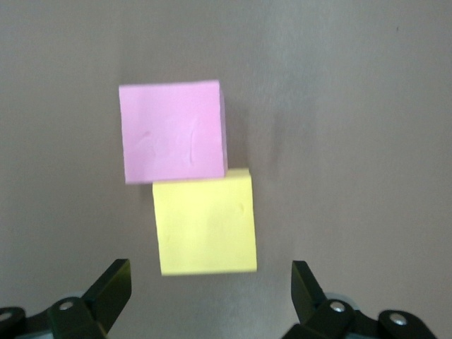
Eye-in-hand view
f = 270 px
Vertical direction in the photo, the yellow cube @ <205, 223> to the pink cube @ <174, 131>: up.
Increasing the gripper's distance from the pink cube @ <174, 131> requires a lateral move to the right.
